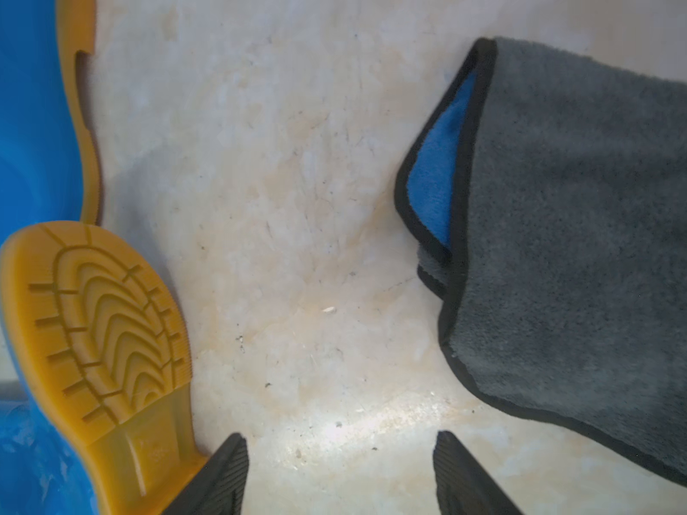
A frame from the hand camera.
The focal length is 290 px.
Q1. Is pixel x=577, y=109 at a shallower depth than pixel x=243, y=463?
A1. no

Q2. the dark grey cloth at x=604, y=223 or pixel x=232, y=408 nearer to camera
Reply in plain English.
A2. The dark grey cloth at x=604, y=223, by the look of it.

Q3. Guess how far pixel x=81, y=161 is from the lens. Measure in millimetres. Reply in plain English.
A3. Pixel x=81, y=161 sits about 217 mm away.

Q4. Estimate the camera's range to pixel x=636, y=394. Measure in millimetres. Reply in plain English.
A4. About 130 mm from the camera.

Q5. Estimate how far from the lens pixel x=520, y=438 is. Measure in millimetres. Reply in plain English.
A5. Its depth is about 163 mm.

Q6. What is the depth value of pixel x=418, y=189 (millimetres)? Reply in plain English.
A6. Close to 156 mm.

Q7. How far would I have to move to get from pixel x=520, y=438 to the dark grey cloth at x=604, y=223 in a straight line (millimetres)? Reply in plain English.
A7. About 117 mm.

